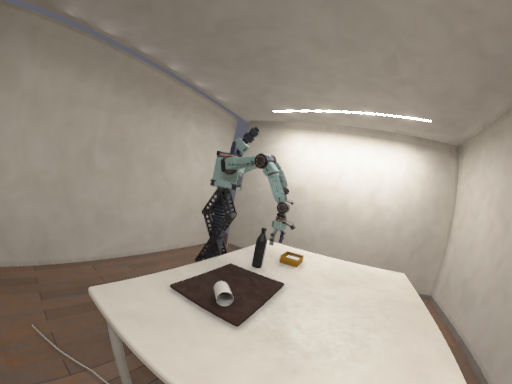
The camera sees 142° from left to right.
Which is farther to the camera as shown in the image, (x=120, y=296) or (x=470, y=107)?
(x=470, y=107)

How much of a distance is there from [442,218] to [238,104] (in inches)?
149.82

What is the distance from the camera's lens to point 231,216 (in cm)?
159.1

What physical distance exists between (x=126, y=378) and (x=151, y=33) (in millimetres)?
2639

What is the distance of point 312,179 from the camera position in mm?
3330

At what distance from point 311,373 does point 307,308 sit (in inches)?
15.99

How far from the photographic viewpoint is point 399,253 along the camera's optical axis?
2572mm

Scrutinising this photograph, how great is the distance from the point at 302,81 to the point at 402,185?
215.7cm

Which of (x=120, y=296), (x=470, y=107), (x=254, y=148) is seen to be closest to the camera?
(x=120, y=296)

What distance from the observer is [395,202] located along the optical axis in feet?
8.783

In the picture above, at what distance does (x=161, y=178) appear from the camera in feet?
9.033

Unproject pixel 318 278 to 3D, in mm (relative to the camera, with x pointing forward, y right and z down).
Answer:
(1202, 400, 554)

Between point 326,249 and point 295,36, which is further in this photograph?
point 326,249

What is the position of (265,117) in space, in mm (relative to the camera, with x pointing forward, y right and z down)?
(3614, 174, -1364)

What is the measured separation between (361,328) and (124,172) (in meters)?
2.721

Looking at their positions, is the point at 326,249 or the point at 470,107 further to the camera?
the point at 326,249

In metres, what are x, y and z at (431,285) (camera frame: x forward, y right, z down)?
(2.224, 2.820, 1.503)

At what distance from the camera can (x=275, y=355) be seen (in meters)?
0.494

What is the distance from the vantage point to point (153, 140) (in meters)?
2.506

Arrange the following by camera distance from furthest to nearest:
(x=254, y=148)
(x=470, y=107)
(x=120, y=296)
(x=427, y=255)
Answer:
1. (x=254, y=148)
2. (x=427, y=255)
3. (x=470, y=107)
4. (x=120, y=296)

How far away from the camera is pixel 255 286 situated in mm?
942

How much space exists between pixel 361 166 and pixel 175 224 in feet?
10.227

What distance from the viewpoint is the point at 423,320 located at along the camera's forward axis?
2.133 feet
